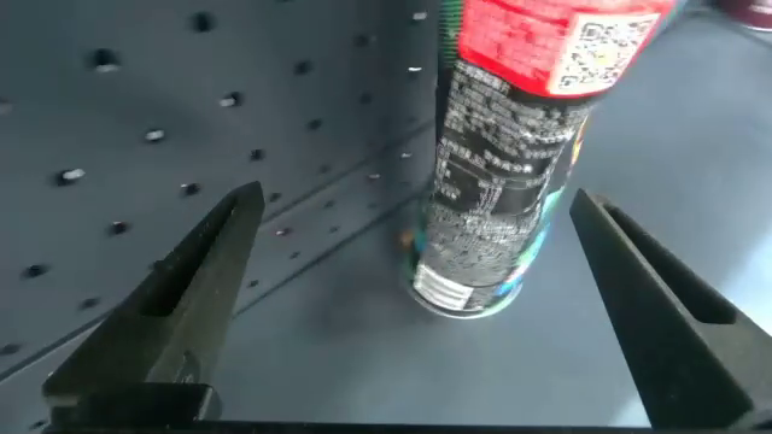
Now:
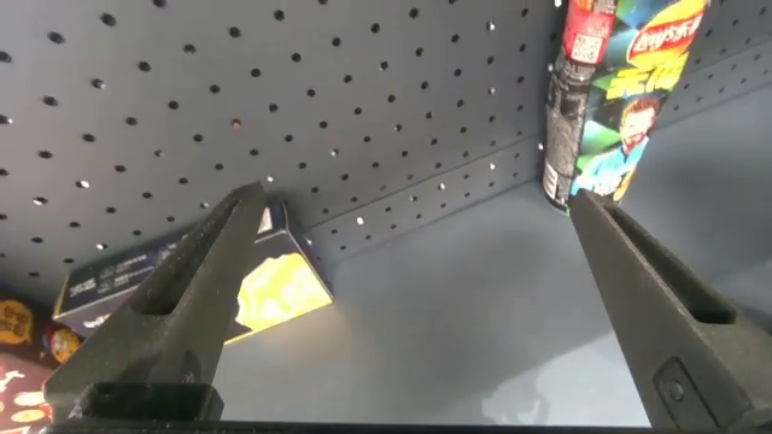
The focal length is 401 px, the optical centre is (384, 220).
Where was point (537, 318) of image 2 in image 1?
out of view
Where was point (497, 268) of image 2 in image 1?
[369, 387]
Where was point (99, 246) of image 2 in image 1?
out of view
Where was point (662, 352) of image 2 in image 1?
on the gripper
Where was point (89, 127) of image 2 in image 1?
out of view
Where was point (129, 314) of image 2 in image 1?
on the gripper
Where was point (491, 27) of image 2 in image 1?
out of view
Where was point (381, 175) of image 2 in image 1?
[73, 281]
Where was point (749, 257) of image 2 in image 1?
hidden
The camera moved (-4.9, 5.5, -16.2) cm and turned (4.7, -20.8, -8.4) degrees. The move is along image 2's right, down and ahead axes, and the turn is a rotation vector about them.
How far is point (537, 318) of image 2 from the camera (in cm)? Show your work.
Match in image 1: out of view, so can't triangulate
Depth by eye ≈ 30.2 cm
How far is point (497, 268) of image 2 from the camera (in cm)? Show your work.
Match in image 1: (369, 387)
Lens distortion: small
Without the rotation = (369, 387) rotated by (-4.7, 20.8, 8.4) degrees = (491, 442)
Parallax in y = 442 - 268 = 174 px
Pixels from centre = 442 - 220 = 222 px
Depth = (focal length × move down - pixels from centre × move ahead) / parallax = (401 × 5.5 - 222 × (-16.2)) / 174 = (2205.5 - (-3596.4)) / 174 = 5801.9 / 174 = 33.3 cm
